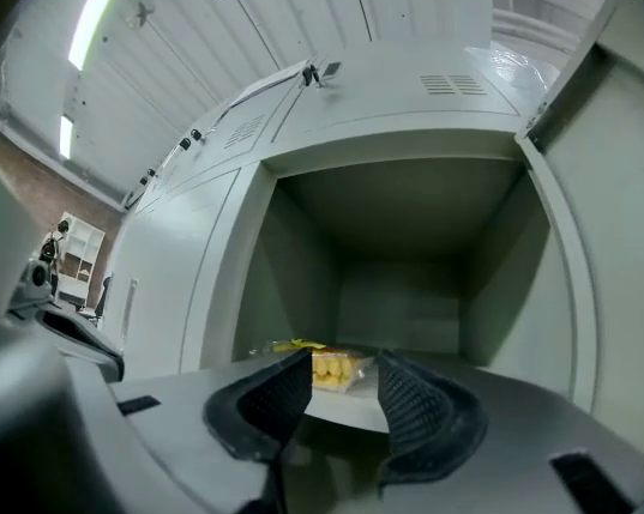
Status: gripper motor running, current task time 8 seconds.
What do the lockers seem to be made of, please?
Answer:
Painted metal, it seems.
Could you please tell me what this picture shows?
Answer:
It shows a gripper with two black fingers reaching toward a clear packet of yellowish items in an open grey locker.
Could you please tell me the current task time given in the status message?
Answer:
The current task time is 8 seconds.
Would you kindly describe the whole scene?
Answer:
A wide-angle view looks into an open, pale grey locker compartment, with a clear packet of yellowish items near its front edge and two black gripper fingers in front of it. More closed locker doors stretch away to the left, with vent slots on some of them. Bright strip lights hang from a pale ceiling, and a white shelf stands in the background on the left.
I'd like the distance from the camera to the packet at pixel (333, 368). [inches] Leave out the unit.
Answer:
5.7
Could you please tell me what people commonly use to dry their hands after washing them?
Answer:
A towel.
